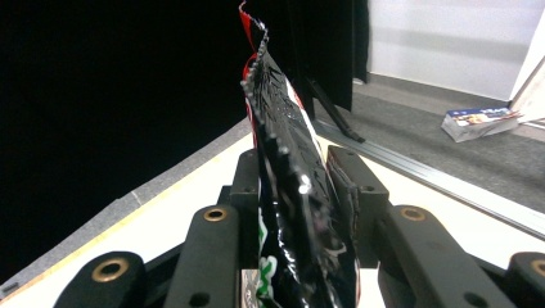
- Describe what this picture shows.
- A dark gripper holds a shiny black bag with red, white and green markings above a pale surface, with a black curtain, grey carpet and a small printed box behind.
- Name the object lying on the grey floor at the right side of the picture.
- A small printed box
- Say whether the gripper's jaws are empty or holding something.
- Holding something
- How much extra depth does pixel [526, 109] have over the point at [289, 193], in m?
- Roughly 1.26 m.
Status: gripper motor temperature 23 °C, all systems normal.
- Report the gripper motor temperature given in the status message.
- The gripper motor temperature is 23 °C.
